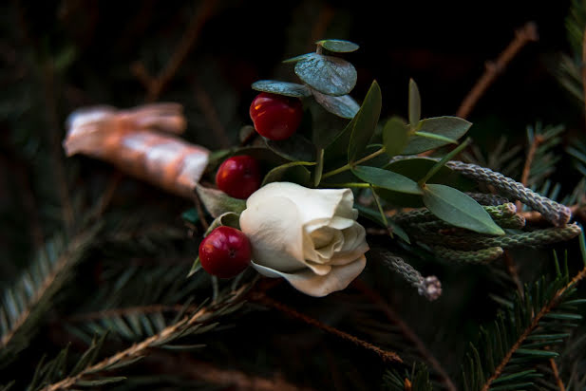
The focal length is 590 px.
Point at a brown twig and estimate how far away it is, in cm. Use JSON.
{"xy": [325, 327], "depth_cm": 19.0}
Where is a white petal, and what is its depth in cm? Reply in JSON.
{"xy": [316, 280], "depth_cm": 17.2}
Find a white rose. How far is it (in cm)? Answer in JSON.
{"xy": [305, 236], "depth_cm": 16.7}
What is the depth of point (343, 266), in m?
0.176
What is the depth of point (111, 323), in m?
0.251
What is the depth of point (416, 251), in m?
0.198
